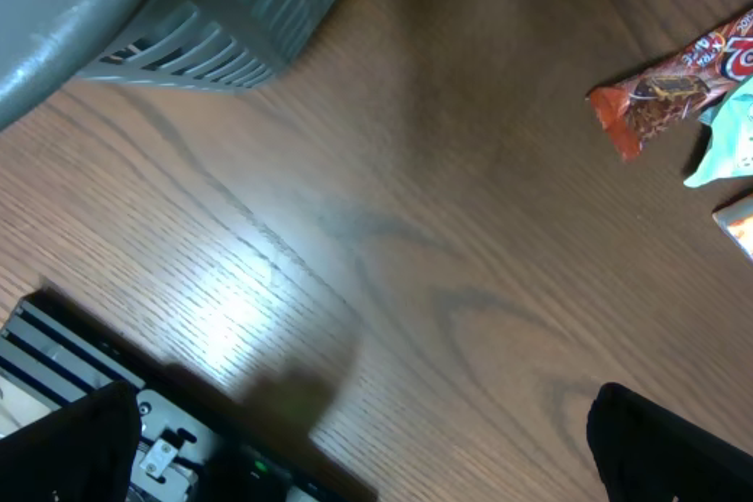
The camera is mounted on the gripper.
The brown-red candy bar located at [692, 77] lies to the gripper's right.
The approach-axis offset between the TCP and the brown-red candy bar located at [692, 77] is 24.3cm.
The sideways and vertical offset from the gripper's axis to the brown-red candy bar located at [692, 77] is 21.0cm right and 3.7cm up.
